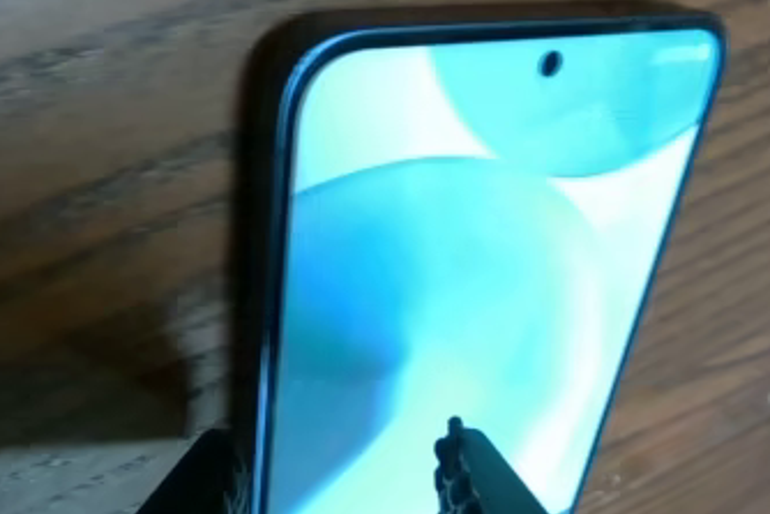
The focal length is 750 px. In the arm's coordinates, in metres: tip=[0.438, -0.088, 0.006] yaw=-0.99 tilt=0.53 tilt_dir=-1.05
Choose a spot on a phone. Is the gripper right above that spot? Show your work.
Phone: pixel (476, 139)
Where the gripper would land: (293, 437)
Gap right in the image ≈ 0.026 m
Gap up in the image ≈ 0.038 m
Image right, in the arm's axes = (cos(yaw), sin(yaw)) = (cos(-0.99), sin(-0.99)) = (0.549, -0.836)
Image up, in the arm's axes = (-sin(yaw), cos(yaw)) = (0.836, 0.549)
Move = gap right × image right + gap up × image up = 0.026 × (0.549, -0.836) + 0.038 × (0.836, 0.549) = (0.046, -0.001) m
Goal = tip + move = (0.438, -0.088) + (0.046, -0.001) = (0.484, -0.089) m
Length of the move = √(0.046² + (-0.001)²) = 0.046 m
Lined up (within 0.02 m)? 0.046 ≥ 0.02, so no
